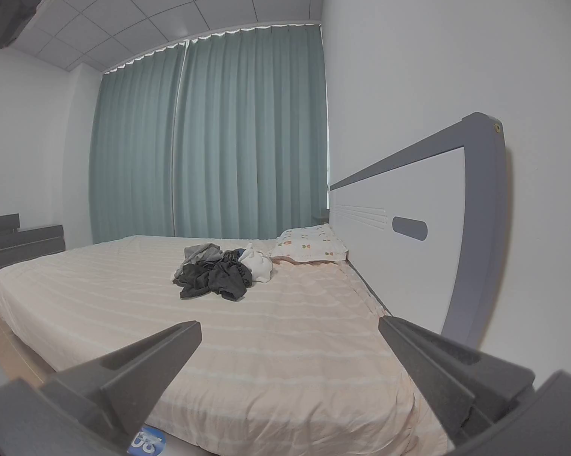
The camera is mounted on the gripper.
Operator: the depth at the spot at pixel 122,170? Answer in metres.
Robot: About 2.02 m
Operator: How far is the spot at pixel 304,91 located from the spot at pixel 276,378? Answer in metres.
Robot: About 2.29 m
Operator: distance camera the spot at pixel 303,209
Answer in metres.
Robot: About 2.01 m
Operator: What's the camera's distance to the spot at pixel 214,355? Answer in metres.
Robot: About 0.37 m
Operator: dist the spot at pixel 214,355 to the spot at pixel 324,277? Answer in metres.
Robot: About 0.56 m
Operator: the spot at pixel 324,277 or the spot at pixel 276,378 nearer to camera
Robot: The spot at pixel 276,378
